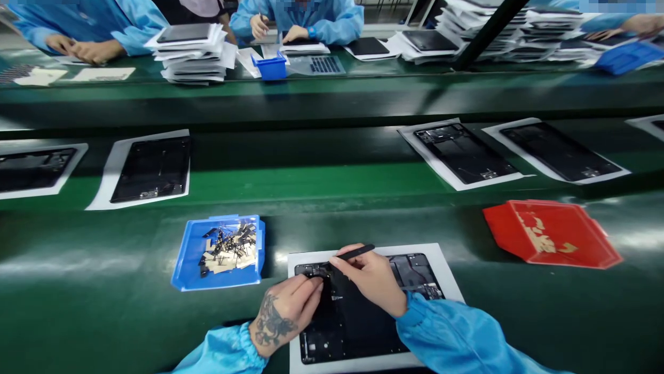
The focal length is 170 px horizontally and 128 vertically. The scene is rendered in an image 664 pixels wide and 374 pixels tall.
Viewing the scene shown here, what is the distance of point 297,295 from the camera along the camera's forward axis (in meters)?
0.235

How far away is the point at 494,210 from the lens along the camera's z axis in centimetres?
38.5

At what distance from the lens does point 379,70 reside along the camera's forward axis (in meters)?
0.689

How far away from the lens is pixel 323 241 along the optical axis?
1.120 ft

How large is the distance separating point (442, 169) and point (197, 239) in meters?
0.582

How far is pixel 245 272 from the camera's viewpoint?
28.4 centimetres

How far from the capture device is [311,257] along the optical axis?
1.018ft

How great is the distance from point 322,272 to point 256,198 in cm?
23.5

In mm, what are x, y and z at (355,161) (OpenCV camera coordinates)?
(63, -94, 488)

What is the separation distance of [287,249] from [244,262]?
3.10 inches

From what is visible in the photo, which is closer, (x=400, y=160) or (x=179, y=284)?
(x=179, y=284)

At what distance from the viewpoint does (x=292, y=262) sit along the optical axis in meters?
0.307

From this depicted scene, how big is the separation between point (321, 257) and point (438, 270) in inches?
8.14

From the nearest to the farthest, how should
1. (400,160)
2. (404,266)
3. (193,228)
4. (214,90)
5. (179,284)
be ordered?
(179,284) < (193,228) < (404,266) < (400,160) < (214,90)

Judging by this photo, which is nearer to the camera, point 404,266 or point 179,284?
point 179,284

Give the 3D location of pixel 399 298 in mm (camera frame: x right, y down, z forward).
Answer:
(90, 202, 249)

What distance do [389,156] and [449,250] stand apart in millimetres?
324

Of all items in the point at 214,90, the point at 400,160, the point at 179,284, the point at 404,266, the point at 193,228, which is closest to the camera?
the point at 179,284

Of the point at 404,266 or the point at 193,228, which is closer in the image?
the point at 193,228

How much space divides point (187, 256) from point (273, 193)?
21.0cm

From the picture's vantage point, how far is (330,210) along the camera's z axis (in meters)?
0.371

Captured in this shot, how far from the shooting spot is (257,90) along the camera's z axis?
63.6 cm

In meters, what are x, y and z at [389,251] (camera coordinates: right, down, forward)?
(0.105, 0.160, 0.335)
